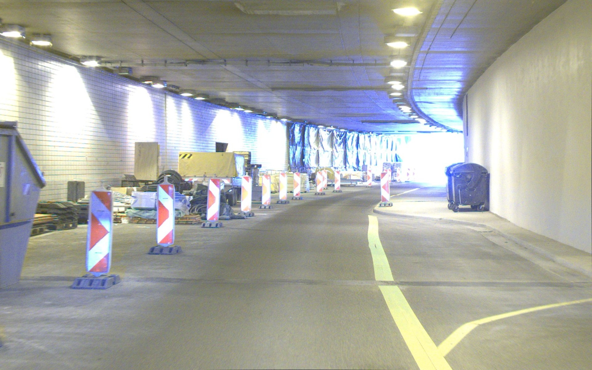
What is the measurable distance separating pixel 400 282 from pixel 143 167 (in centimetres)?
2268

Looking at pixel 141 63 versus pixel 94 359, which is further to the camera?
pixel 141 63

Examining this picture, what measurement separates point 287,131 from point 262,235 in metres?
44.0

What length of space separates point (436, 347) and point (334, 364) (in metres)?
1.25

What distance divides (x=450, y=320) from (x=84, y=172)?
67.3 feet

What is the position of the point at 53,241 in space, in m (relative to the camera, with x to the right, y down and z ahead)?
(-4.58, 1.14, 20.16)

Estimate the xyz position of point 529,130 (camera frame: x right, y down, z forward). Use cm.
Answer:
(547, -116, 2449)

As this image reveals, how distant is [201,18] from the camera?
21267mm

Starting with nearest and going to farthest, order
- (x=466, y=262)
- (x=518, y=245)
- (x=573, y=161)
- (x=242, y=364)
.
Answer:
(x=242, y=364) < (x=466, y=262) < (x=573, y=161) < (x=518, y=245)

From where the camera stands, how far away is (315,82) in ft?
123

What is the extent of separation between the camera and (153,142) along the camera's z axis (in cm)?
3534

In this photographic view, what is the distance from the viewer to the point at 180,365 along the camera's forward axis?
8.09 m

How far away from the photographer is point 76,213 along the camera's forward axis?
79.5ft

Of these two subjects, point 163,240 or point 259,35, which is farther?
point 259,35

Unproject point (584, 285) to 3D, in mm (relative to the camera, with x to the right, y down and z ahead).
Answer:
(3794, 1359, 13790)

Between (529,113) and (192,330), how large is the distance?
636 inches

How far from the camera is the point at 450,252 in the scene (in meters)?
19.1

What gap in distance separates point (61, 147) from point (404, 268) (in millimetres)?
14124

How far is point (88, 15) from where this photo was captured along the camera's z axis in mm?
20791

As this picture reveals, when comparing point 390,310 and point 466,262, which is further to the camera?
point 466,262

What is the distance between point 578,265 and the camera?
15.8 meters

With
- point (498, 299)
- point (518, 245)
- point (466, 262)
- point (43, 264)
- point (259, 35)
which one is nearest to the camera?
point (498, 299)

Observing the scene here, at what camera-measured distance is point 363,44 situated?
997 inches
